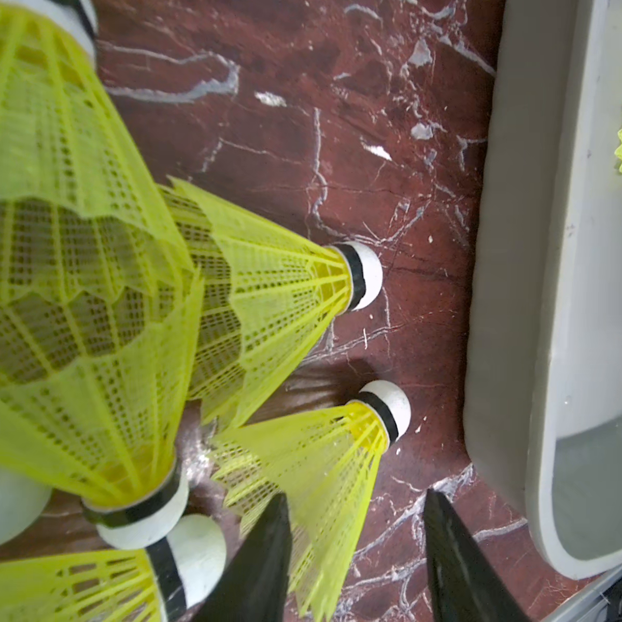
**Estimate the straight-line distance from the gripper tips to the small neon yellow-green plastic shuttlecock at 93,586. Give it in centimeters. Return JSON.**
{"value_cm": 7.7}

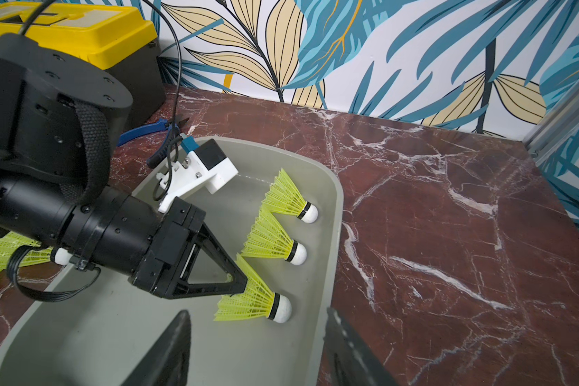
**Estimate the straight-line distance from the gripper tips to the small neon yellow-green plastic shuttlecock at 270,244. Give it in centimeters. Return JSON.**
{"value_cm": 19.0}

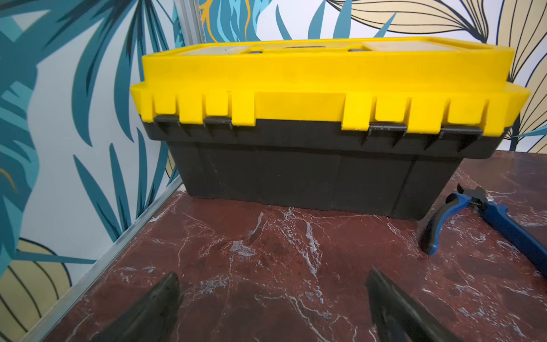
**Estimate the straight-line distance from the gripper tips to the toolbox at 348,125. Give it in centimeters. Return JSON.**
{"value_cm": 12.8}

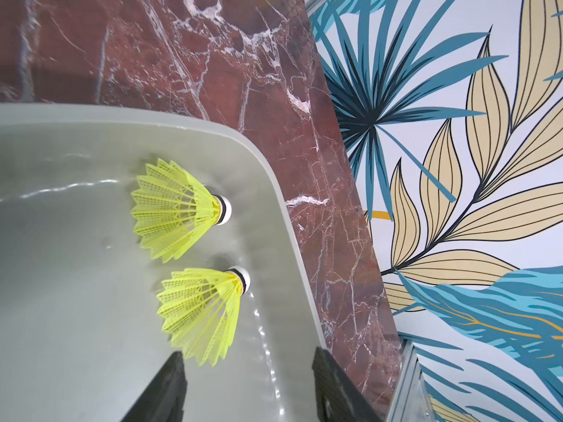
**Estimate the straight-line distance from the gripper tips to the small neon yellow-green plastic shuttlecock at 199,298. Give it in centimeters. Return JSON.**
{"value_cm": 12.3}

